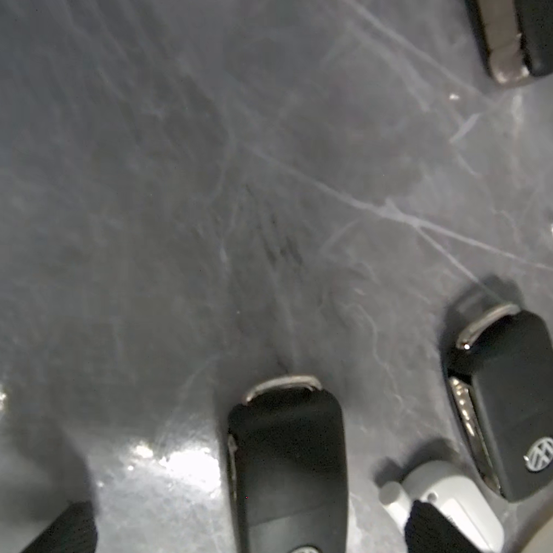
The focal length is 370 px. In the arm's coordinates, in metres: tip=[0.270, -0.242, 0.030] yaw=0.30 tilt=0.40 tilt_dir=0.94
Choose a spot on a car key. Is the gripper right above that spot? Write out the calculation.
Car key: pixel (284, 483)
Going straight down, the gripper lands at: (254, 511)
Error right in the image ≈ 0.008 m
Error up in the image ≈ 0.007 m
Image right, in the arm's axes = (cos(yaw), sin(yaw)) = (cos(0.30), sin(0.30)) = (0.955, 0.296)
Image up, in the arm's axes = (-sin(yaw), cos(yaw)) = (-0.296, 0.955)
Move = error right * image right + error up * image up = 0.008 * (0.955, 0.296) + 0.007 * (-0.296, 0.955) = (0.006, 0.009) m
Goal = tip + move = (0.270, -0.242) + (0.006, 0.009) = (0.276, -0.233) m
Length of the move = sqrt(0.006^2 + 0.009^2) = 0.011 m
Lined up (within 0.02 m)? 0.011 < 0.02, so yes
